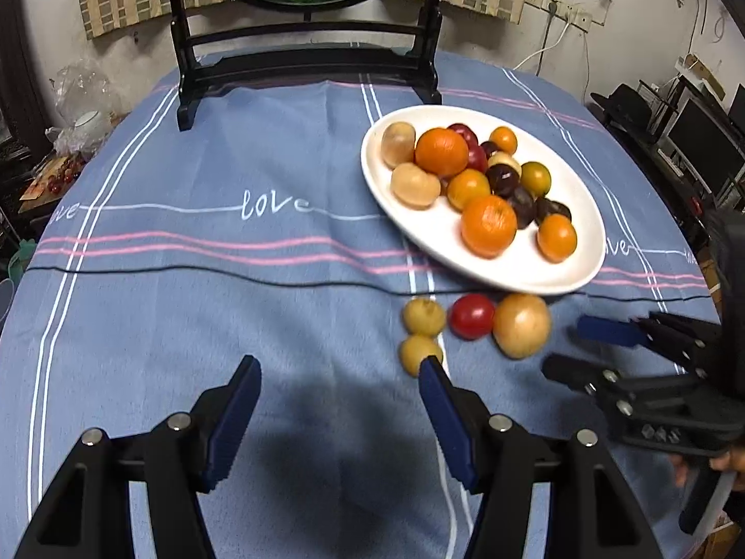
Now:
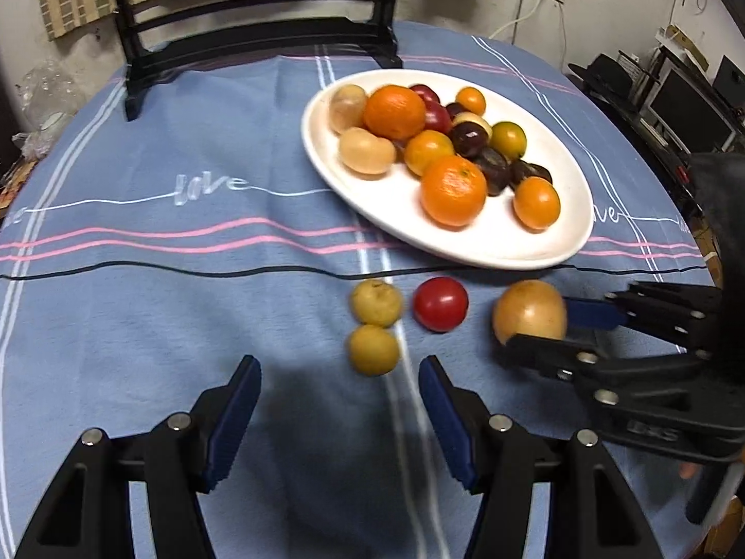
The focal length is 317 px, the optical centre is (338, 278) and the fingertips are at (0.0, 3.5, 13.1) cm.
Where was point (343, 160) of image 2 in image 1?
[396, 191]
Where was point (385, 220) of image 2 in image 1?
[433, 247]
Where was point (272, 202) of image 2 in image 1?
[333, 223]
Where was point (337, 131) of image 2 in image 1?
[390, 164]
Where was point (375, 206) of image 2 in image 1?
[424, 234]
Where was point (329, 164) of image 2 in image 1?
[384, 194]
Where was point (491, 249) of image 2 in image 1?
[517, 276]
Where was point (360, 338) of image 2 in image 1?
[411, 346]
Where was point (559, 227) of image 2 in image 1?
[575, 259]
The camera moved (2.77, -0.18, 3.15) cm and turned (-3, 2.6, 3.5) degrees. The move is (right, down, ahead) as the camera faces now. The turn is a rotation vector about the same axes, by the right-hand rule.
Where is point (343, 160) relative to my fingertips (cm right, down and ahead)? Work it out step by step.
In image 1: (396, 191)
Lens distortion: too large to triangulate
Depth by eye: about 21.3 cm
Right of the camera: about 0.4 cm
Down from the camera: about -8.4 cm
From the fingertips = (right, down, depth) - fingertips = (0.4, -8.4, 21.3) - (0.0, 3.5, 13.1) = (0.4, -11.9, 8.2) cm
Between the fingers? no
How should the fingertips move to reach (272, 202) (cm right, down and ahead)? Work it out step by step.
In image 1: (333, 223)
Lens distortion: small
Without the rotation = (333, 223) rotated by (3, -2.6, -3.5) degrees = (315, 206)
Disparity in x = 315 - 272 = 43 px
Pixels from centre = 315 - 338 = -23 px
Depth = (focal length * move right - pixels from centre * move ahead) / disparity = (317 * 2.77 - (-23) * 3.15) / 43 = (878.09 - (-72.45)) / 43 = 950.54 / 43 = 22.1 cm
Right of the camera: about -4.7 cm
Down from the camera: about -5.5 cm
From the fingertips = (right, down, depth) - fingertips = (-4.7, -5.5, 22.1) - (0.0, 3.5, 13.1) = (-4.7, -9.0, 9.0) cm
Between the fingers? no
